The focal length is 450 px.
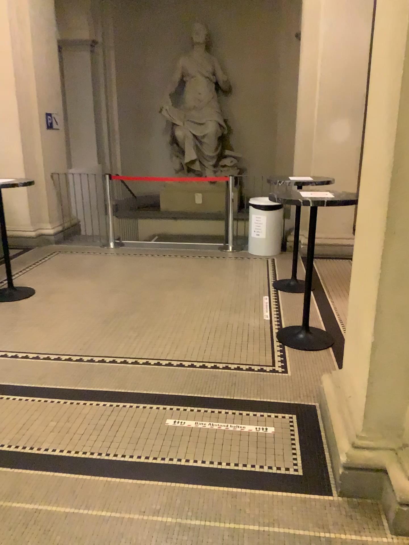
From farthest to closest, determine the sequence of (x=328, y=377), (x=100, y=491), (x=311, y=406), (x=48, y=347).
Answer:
(x=48, y=347) → (x=311, y=406) → (x=328, y=377) → (x=100, y=491)

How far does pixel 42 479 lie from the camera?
2076 millimetres

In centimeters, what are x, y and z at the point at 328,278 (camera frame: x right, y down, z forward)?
(136, 14, 497)

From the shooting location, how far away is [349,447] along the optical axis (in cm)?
198

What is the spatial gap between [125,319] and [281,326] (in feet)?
4.32

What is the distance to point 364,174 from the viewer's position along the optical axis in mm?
1943

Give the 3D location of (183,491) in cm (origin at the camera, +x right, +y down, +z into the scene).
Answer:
(-9, 99, 200)

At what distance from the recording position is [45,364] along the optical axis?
313 centimetres

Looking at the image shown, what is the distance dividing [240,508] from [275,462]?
334mm

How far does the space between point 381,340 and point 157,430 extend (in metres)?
1.26

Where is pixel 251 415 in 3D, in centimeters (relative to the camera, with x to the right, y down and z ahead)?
(27, 83, 255)

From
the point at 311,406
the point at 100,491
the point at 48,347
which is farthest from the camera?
the point at 48,347

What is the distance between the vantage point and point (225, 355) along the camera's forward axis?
128 inches

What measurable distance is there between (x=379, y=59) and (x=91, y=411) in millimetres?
2252

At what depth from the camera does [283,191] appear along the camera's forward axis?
4.28 metres

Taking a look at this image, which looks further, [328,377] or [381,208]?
[328,377]

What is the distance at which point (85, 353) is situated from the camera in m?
3.28

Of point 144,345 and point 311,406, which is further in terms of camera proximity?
point 144,345

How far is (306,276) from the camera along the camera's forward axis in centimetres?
339

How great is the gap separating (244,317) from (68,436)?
1.93 metres

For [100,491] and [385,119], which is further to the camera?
[100,491]

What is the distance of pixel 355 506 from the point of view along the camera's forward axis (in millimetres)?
1899

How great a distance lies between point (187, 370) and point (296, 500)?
49.1 inches
